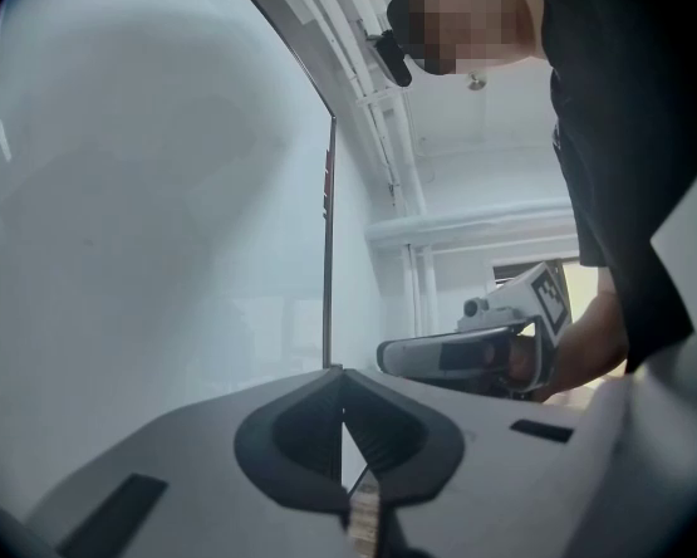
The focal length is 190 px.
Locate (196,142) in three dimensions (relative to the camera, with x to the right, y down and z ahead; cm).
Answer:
(-12.4, -11.2, 10.8)

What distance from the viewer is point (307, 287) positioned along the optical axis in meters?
0.246

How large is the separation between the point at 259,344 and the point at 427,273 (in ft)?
5.784

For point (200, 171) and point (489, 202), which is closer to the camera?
point (200, 171)

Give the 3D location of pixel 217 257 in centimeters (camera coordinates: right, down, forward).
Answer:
(-10.5, -1.7, 13.3)

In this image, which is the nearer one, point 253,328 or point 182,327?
point 182,327

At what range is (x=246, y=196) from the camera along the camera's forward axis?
0.162 m

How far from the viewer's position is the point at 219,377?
121 millimetres

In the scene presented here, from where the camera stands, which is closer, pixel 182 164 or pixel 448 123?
pixel 182 164

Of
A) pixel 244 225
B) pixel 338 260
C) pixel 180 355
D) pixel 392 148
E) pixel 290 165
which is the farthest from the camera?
pixel 392 148

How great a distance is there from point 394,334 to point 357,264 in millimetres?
890

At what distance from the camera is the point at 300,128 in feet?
0.850

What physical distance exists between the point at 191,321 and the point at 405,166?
2.265 metres

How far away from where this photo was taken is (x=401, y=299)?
1916mm

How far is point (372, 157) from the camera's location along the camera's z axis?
7.152ft

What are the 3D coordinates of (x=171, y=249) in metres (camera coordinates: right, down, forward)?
(-0.119, -0.020, 0.098)

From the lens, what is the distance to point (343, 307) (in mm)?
1116

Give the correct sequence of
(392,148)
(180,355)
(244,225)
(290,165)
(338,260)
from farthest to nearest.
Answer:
1. (392,148)
2. (338,260)
3. (290,165)
4. (244,225)
5. (180,355)

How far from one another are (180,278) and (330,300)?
8.47 inches

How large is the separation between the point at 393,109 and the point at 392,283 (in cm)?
162.3

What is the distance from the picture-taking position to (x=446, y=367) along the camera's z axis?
11.8cm

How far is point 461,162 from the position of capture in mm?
1889

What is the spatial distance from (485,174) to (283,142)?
8.239ft
